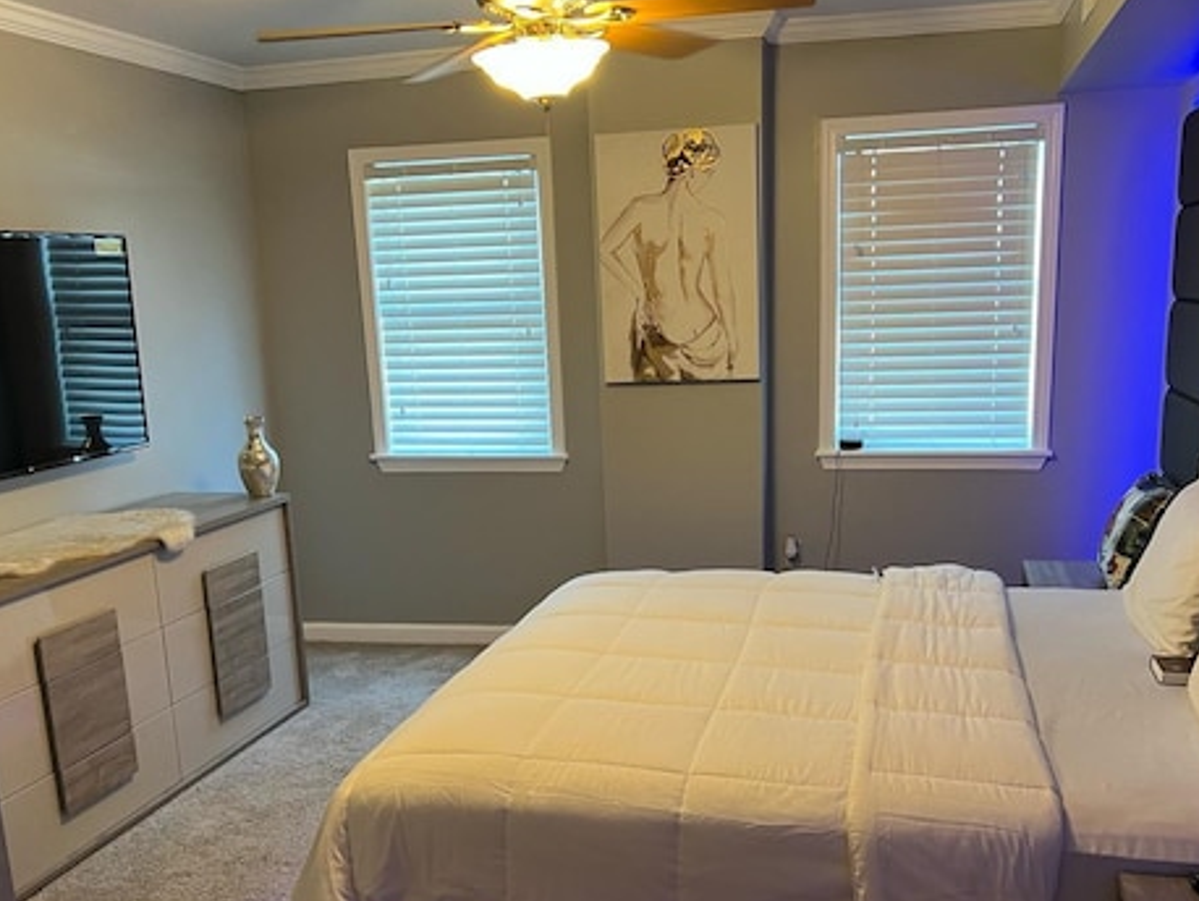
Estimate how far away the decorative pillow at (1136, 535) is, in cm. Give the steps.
Edge pixels: (1165, 475), (1104, 584)
True span ≈ 40.2 cm
Span in pixels = √((1165 − 1104)² + (584 − 475)²) = 125 px
Focal length ≈ 1180 px
Distance from the camera = focal length × true span ÷ span in pixels = 1180 × 40.2 ÷ 125 = 379.5 cm
